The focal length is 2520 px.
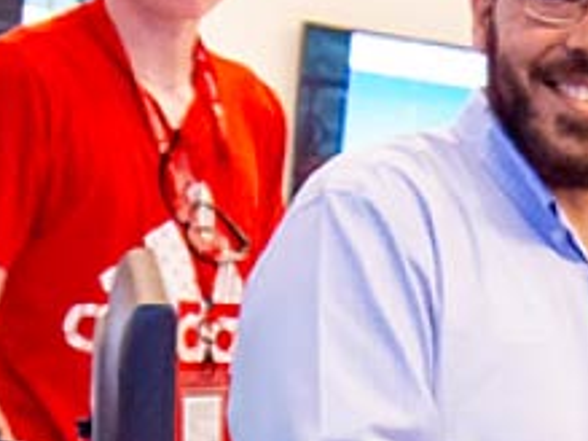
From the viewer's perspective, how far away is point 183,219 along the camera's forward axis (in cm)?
237

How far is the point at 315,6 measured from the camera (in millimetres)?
8629

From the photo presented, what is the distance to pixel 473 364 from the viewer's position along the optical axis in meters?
1.82

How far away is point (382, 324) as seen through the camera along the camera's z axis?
1797mm

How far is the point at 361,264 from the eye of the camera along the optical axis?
1798 mm

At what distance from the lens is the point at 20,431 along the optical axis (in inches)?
93.8

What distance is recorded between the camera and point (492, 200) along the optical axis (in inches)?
75.1
